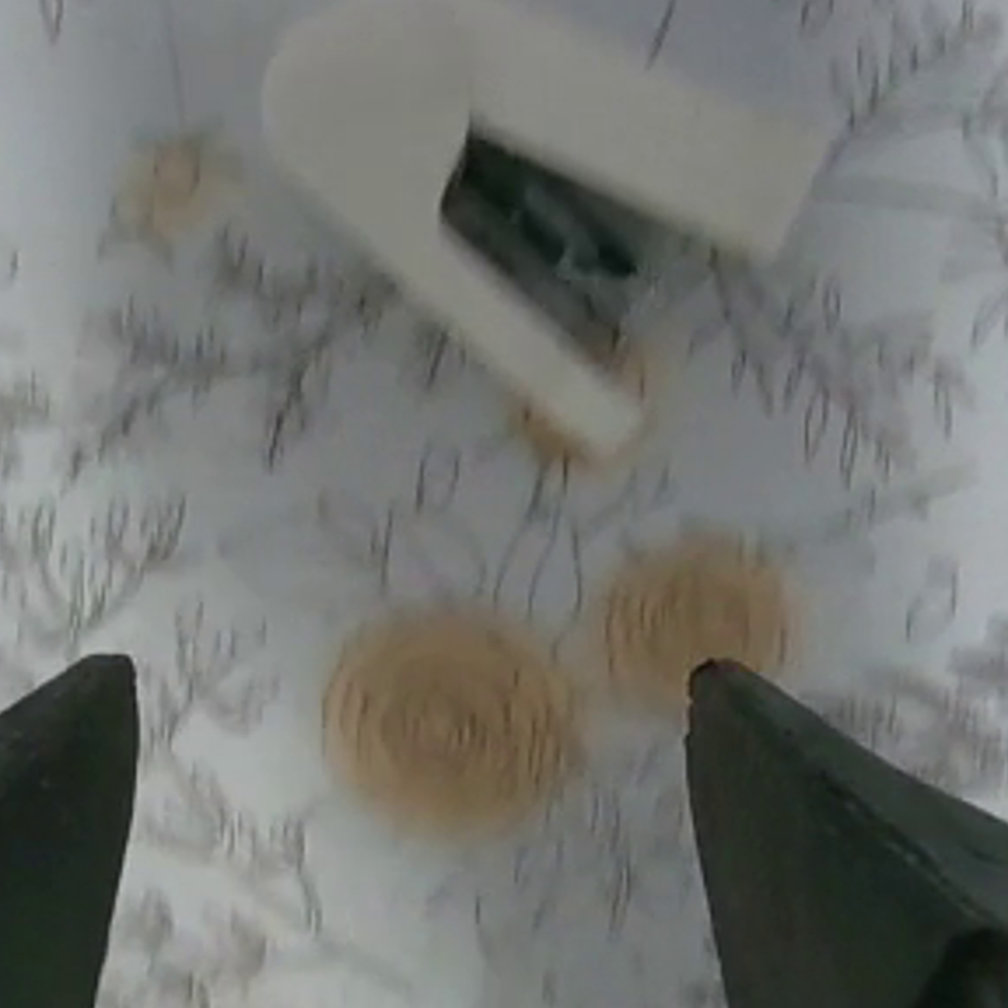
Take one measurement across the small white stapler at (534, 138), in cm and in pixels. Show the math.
Real span ~ 3.9 cm
Opposite edges: (413, 299), (607, 42)
Span in pixels = sqrt((607 - 413)**2 + (299 - 42)**2) = 322 px
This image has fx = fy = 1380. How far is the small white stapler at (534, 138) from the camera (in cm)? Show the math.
Depth = focal length * real span / span in pixels = 1380 * 3.9 / 322 = 16.7 cm
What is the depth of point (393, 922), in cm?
22.2
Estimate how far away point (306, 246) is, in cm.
19.9
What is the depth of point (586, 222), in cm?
18.7
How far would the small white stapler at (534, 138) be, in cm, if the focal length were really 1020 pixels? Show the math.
Depth = focal length * real span / span in pixels = 1020 * 3.9 / 322 = 12.4 cm
